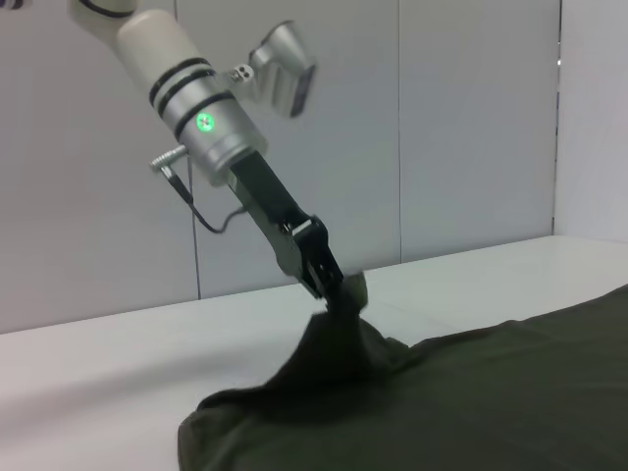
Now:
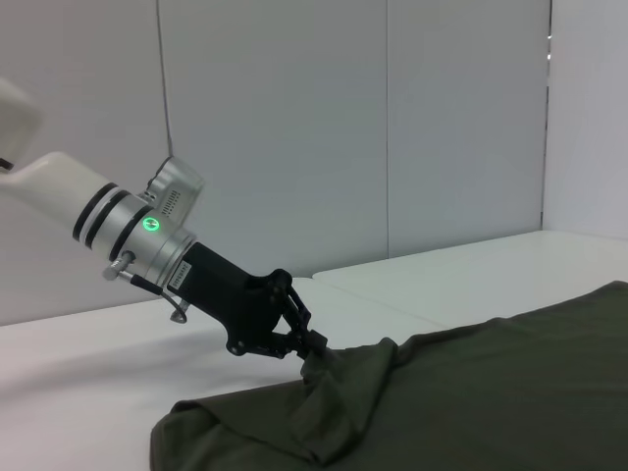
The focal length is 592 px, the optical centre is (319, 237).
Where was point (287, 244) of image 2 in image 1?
hidden
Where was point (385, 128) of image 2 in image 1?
[397, 134]
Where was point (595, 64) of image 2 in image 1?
[605, 70]
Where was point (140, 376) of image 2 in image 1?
[164, 377]
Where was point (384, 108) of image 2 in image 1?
[396, 115]
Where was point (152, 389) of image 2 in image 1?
[176, 389]
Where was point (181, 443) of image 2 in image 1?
[207, 439]
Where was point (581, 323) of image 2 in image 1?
[593, 325]
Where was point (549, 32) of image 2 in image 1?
[559, 36]
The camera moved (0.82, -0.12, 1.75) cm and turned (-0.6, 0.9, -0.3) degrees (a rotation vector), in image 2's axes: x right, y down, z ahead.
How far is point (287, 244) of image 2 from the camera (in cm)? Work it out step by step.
In image 1: hidden, so can't triangulate
Estimated depth ≈ 96.7 cm
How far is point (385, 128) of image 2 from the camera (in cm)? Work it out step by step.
In image 1: (397, 134)
Lens distortion: small
Corrected for the turn = (397, 134) rotated by (0.6, -0.9, 0.3) degrees = (388, 128)
Disparity in x = 388 - 385 = 3 px, too small to triangulate
Estimated depth ≈ 103.1 cm
